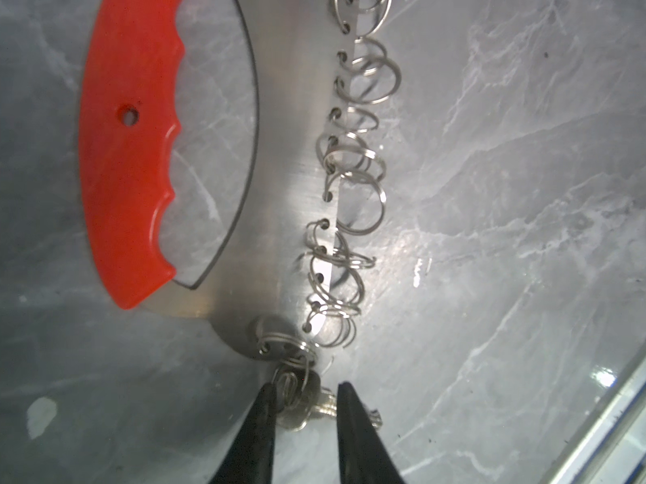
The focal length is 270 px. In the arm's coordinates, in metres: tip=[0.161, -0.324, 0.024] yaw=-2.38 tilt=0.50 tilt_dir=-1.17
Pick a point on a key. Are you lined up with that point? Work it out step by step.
Key: at (309, 404)
Where the gripper would land: (298, 379)
Error right in the image ≈ 0.003 m
Error up in the image ≈ -0.007 m
Image right, in the arm's axes = (cos(yaw), sin(yaw)) = (cos(-2.38), sin(-2.38)) = (-0.724, -0.690)
Image up, in the arm's axes = (-sin(yaw), cos(yaw)) = (0.690, -0.724)
Move = error right × image right + error up × image up = 0.003 × (-0.724, -0.690) + (-0.007) × (0.690, -0.724) = (-0.007, 0.003) m
Goal = tip + move = (0.161, -0.324) + (-0.007, 0.003) = (0.154, -0.321) m
Distance to move = √((-0.007)² + 0.003²) = 0.008 m
Lined up (within 0.02 m)? 0.008 < 0.02, so yes
